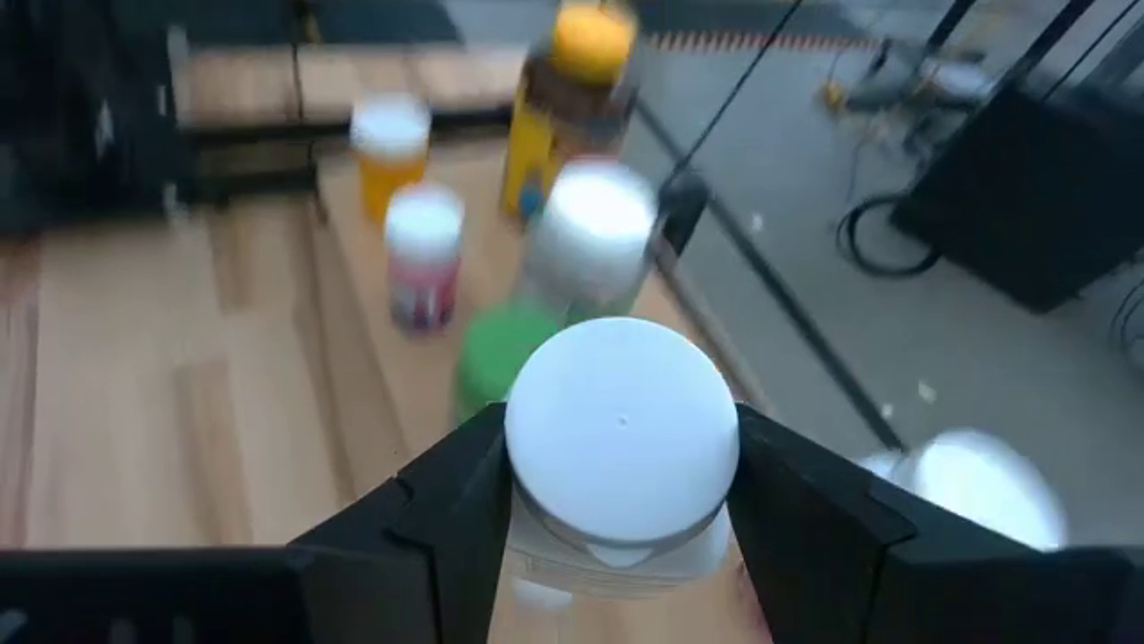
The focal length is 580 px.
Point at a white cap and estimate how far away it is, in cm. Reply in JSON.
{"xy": [621, 419], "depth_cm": 8.9}
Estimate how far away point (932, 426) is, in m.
1.557
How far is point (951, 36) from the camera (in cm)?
295.2
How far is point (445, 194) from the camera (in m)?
0.410
